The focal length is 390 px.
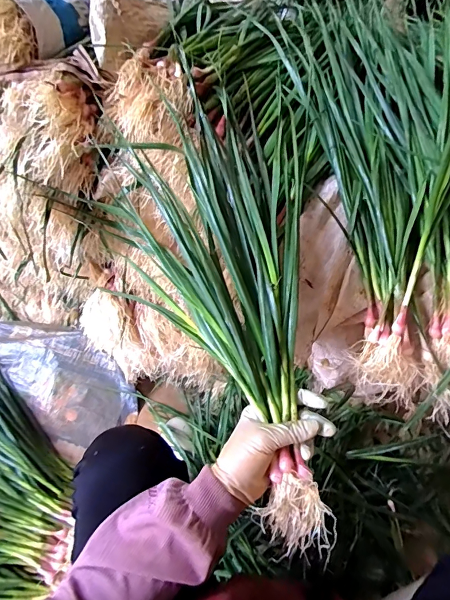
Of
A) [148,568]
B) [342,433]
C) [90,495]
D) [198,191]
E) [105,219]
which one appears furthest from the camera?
[342,433]

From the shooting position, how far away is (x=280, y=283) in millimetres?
447

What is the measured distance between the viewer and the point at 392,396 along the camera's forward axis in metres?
0.470

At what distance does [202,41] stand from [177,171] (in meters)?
0.241

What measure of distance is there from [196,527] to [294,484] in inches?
3.98

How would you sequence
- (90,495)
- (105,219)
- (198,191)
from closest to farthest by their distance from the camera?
(90,495)
(198,191)
(105,219)

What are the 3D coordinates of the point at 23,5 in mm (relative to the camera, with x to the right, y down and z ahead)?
(-272, -397, 519)

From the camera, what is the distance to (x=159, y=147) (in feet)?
1.672

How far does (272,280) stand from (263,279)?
1.1 centimetres

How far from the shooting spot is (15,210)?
22.68 inches

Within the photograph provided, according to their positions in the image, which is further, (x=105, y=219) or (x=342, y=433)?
(x=342, y=433)

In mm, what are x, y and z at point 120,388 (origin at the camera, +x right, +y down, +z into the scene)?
(-241, 206, 894)

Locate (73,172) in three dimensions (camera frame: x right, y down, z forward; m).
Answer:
(-0.213, -0.180, 0.543)

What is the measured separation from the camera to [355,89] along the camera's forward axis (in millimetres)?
559

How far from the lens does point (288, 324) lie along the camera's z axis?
0.427m

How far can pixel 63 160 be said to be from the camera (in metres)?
0.522

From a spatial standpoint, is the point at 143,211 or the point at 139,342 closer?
the point at 143,211

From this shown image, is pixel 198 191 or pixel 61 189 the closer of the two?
pixel 198 191

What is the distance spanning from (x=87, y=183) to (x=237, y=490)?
0.456 meters

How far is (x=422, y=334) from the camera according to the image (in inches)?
19.12

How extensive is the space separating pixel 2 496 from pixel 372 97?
3.049 ft

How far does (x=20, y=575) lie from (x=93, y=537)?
412 millimetres

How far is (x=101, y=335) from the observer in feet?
2.366
